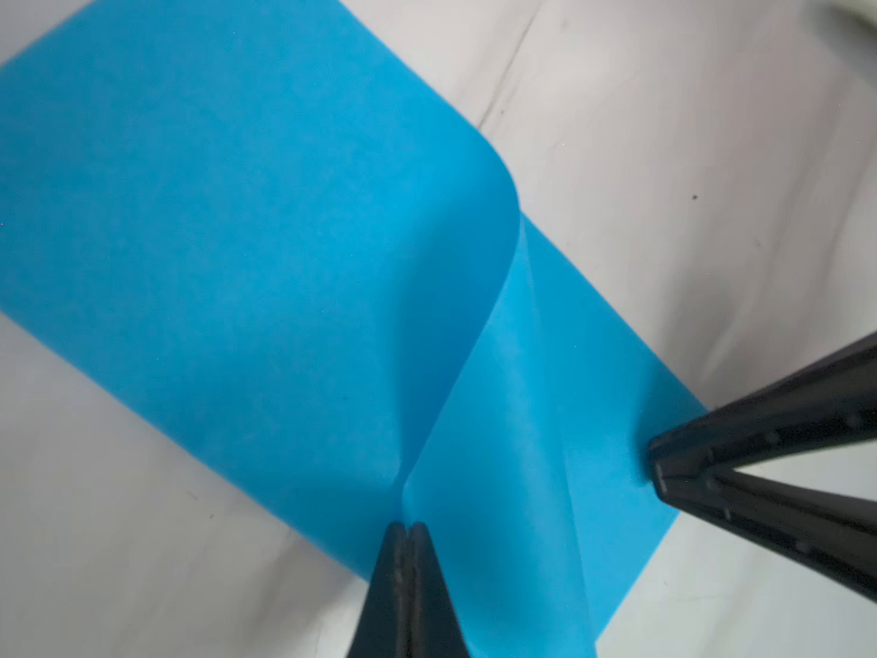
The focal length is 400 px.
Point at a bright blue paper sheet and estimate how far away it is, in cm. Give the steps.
Location: (205, 190)
Endpoints: (29, 48), (666, 528)
Size in pixels = sqrt((666 - 29)^2 + (528 - 48)^2) = 798 px
Actual size: about 20.2 cm
Distance from the camera = focal length * actual size / size in pixels = 400 * 20.2 / 798 = 10.1 cm
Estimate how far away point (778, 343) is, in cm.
13.1
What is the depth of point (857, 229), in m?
0.14
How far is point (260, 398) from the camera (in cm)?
9.6
